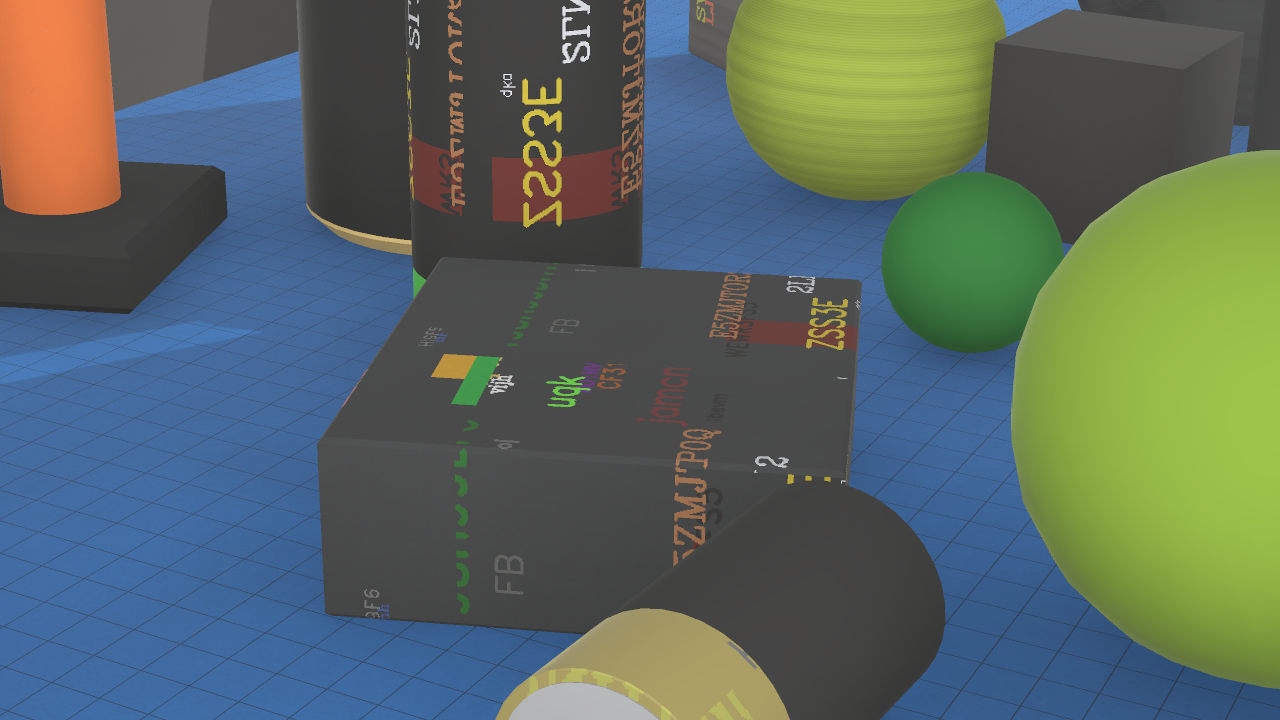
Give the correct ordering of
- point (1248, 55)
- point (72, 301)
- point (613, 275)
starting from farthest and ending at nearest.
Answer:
point (1248, 55), point (72, 301), point (613, 275)

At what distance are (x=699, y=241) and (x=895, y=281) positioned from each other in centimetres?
8.4

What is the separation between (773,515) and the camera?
275mm

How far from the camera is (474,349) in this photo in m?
0.337

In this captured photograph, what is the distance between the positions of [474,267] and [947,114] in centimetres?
15.4

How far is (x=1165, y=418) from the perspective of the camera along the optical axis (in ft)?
0.877

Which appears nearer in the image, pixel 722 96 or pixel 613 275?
pixel 613 275

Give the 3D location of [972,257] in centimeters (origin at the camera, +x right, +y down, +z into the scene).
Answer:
(6.4, -2.0, 39.8)

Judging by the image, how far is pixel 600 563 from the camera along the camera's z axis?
1.001 feet

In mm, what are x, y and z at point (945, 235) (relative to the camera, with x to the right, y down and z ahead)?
(59, -24, 400)

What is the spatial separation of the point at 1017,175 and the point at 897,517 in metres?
0.224

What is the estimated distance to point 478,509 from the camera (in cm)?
30.4

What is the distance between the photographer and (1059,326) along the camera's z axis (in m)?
0.286

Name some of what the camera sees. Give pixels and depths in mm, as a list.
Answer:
- ball (969, 260): 398 mm

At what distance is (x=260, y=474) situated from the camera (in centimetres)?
36.2

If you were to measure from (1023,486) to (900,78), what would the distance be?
19.6cm

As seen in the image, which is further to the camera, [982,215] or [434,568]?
[982,215]

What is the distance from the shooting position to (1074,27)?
49.6 cm
